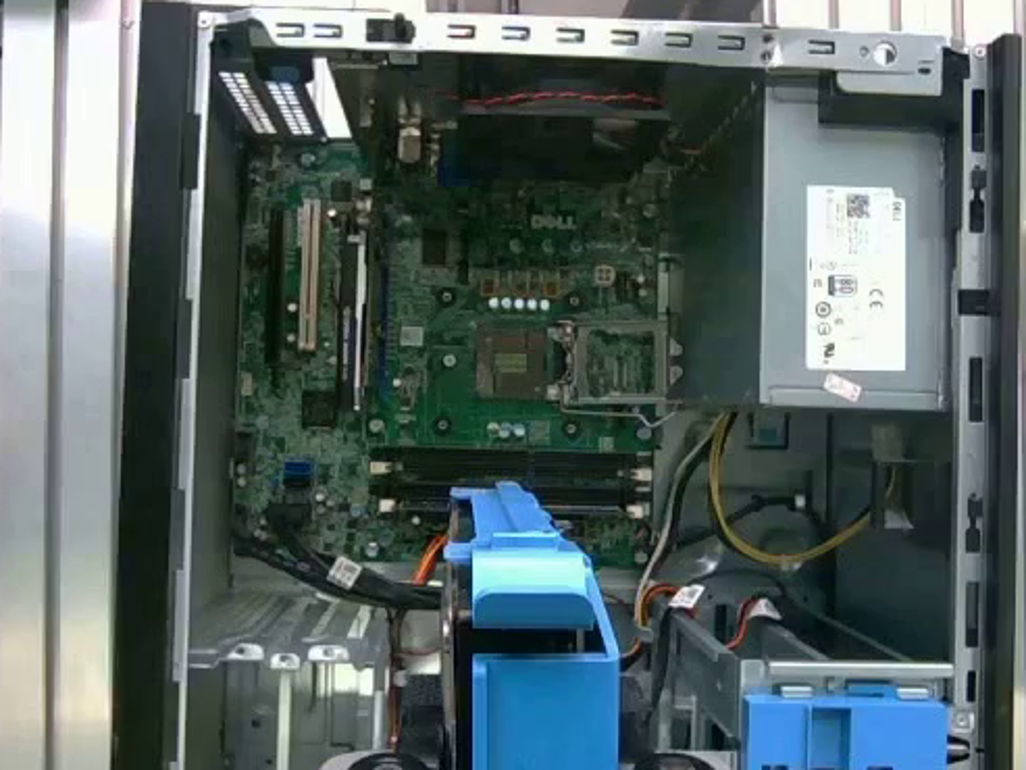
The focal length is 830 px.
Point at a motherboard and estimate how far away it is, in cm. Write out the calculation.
Position in the image: (442, 334)
Opposite edges: (240, 346), (670, 363)
Size in pixels = sqrt((670 - 240)**2 + (363 - 346)**2) = 430 px
Real size ~ 24.6 cm
Distance = focal length * real size / size in pixels = 830 * 24.6 / 430 = 47.5 cm
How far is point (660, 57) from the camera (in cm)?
33.3
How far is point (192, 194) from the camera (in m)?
0.331
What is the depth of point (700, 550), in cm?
49.4
